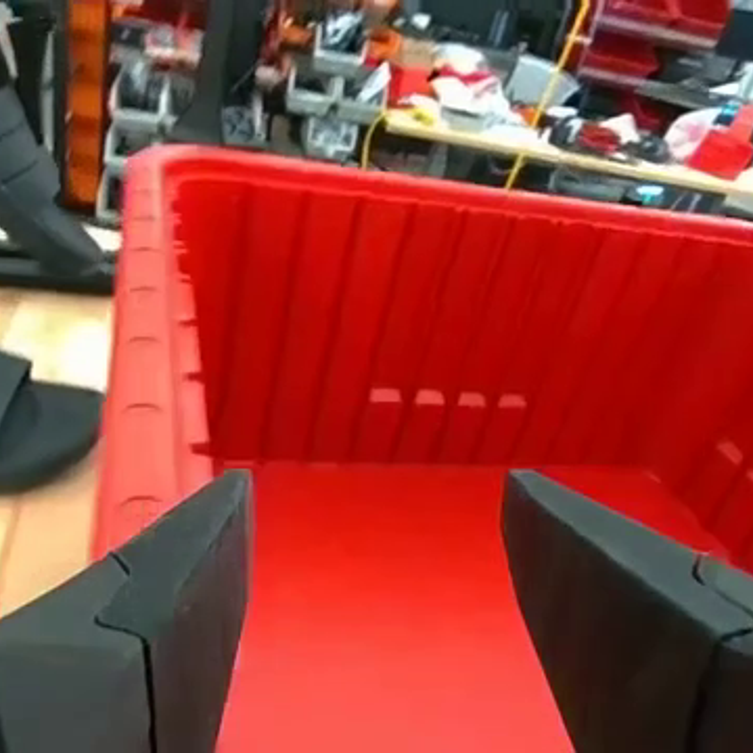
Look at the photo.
(1) Is the bin at pixel x=398, y=335 still farther away than 5.4 inches along the line the tool tip is pointing? Return a boolean.
Solution: true
(2) Measure the sideways offset of the bin at pixel x=398, y=335 from the jaws. (in inches)
Solution: right by 1.8 inches
